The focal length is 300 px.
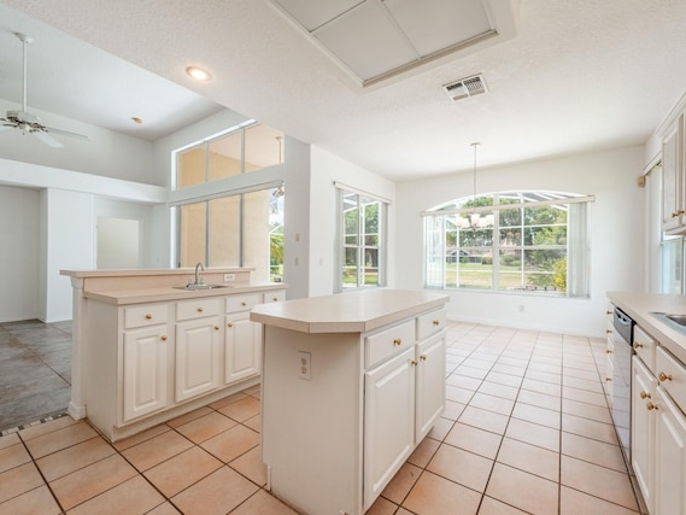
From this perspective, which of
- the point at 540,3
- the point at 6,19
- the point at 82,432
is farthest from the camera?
the point at 6,19

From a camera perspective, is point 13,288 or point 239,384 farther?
point 13,288

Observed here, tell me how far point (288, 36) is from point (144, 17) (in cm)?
90

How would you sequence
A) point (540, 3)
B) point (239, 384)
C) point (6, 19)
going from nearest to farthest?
point (540, 3) < point (239, 384) < point (6, 19)

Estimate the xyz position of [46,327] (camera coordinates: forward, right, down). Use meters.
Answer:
(5.18, -4.94, 1.17)

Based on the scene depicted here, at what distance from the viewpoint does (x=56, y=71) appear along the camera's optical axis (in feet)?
14.8

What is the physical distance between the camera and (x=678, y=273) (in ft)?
10.3

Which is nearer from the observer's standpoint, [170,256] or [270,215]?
[270,215]

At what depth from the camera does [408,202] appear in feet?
20.3

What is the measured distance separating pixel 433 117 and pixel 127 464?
152 inches

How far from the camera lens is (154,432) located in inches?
83.9

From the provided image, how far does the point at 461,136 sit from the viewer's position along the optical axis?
3.82 meters

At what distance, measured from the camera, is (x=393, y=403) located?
1498 millimetres

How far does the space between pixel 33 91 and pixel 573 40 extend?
7.52 m

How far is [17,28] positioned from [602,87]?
6248 millimetres

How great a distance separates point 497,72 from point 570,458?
9.29ft

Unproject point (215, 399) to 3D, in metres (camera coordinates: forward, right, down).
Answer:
(2.60, -1.08, 1.20)

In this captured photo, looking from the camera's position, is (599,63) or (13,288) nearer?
(599,63)

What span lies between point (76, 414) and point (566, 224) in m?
6.22

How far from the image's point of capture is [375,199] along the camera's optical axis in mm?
5770

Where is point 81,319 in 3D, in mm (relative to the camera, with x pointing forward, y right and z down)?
(2247, -1895, 447)

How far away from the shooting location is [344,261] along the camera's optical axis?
4.89 metres

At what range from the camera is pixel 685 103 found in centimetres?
170
